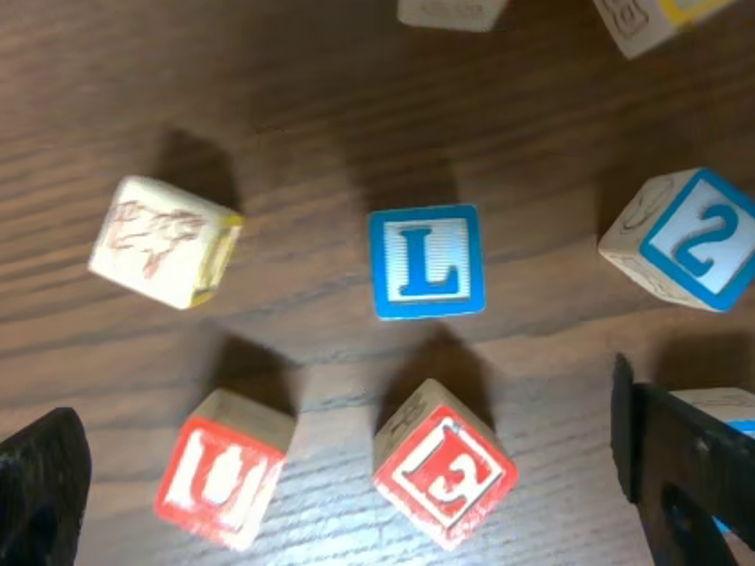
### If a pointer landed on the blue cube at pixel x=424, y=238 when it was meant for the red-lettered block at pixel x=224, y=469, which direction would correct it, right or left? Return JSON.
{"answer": "left"}

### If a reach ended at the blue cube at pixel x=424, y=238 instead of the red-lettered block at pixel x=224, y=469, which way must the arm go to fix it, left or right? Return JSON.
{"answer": "left"}

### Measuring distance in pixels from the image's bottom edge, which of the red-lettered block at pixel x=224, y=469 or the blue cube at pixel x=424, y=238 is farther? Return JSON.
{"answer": "the blue cube"}

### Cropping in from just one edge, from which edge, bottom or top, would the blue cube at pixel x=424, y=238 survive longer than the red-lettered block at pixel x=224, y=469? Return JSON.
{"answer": "bottom"}

